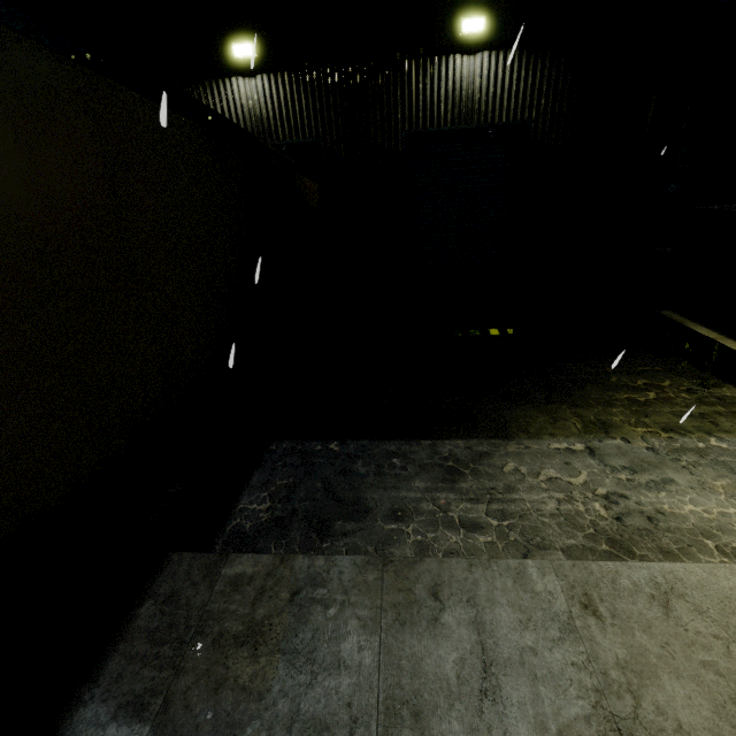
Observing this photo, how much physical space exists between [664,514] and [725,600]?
57.1 inches

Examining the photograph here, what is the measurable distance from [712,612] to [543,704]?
1.34m

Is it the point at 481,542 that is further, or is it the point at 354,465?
the point at 354,465

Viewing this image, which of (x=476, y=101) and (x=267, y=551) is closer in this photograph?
(x=267, y=551)

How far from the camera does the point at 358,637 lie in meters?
2.38

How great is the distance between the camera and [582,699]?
2.03m

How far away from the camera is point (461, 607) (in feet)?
8.21

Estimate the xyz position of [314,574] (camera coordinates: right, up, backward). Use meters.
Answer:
(-0.41, -1.56, -2.79)

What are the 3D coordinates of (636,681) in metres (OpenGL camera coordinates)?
(1.52, -1.77, -2.08)

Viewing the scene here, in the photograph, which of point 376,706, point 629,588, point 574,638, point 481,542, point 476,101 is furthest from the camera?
point 476,101

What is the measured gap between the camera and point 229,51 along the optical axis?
8.37m

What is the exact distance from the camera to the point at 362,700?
2.08m

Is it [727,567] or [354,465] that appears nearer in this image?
[727,567]

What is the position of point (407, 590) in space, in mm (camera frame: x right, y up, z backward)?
(284, -1592, -2633)

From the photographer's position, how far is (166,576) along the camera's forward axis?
112 inches

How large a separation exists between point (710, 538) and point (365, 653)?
3421 millimetres

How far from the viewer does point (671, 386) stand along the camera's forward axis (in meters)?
6.23

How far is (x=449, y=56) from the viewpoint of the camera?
8.14 m

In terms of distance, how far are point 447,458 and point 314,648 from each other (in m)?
2.88

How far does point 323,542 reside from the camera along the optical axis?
3.67 metres

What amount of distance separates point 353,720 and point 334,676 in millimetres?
239

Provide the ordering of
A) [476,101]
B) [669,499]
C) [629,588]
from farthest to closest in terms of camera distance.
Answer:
1. [476,101]
2. [669,499]
3. [629,588]

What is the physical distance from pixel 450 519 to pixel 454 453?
3.80ft
